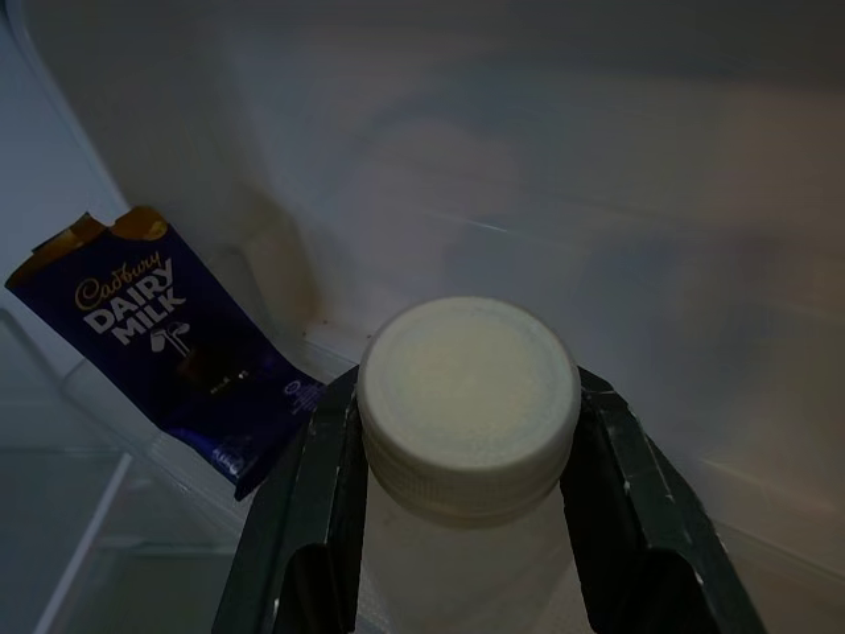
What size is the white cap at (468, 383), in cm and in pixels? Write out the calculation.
Actual size ≈ 3.8 cm
Edge pixels: (468, 297), (468, 525)
Apparent size = 525 − 297 = 228 px
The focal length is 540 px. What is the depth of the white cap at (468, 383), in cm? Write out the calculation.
Depth = focal length × actual size / apparent size = 540 × 3.8 / 228 = 9.0 cm
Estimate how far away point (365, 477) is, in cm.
8.8
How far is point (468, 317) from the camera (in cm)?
9.5
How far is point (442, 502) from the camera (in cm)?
8.0
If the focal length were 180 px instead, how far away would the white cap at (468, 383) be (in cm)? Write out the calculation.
Depth = focal length × actual size / apparent size = 180 × 3.8 / 228 = 3.0 cm
